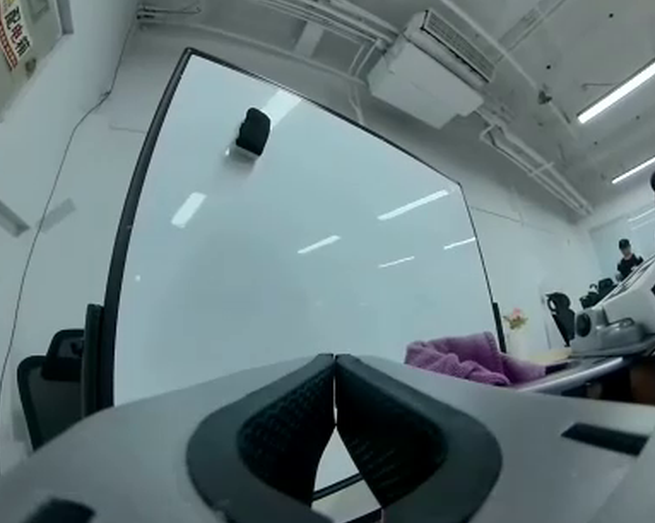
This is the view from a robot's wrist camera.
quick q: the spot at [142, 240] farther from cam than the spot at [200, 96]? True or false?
False.
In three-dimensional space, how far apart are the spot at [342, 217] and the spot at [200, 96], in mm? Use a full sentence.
The estimated distance from the spot at [200, 96] to the spot at [342, 217] is 411 millimeters.
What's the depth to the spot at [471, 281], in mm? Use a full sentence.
The distance between the lens and the spot at [471, 281] is 909 millimeters.
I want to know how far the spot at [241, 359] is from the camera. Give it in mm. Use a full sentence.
As far as I can tell, the spot at [241, 359] is 385 millimeters from the camera.
